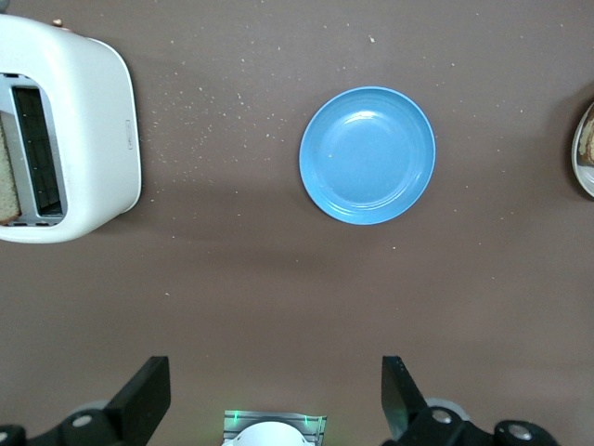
<question>Relative to the gripper, how far over to the left or right is the blue plate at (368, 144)? Tell me briefly.</question>
<answer>About 0.109 m right, I think.</answer>
<question>In the gripper frame, how far must I translate up or down so I'm aligned with the blue plate? Tell me briefly.</question>
<answer>It's 0.151 m up.</answer>
<question>Tell me the distance from the viewpoint to the blue plate. Tell me briefly.</question>
<answer>Roughly 0.529 m.</answer>
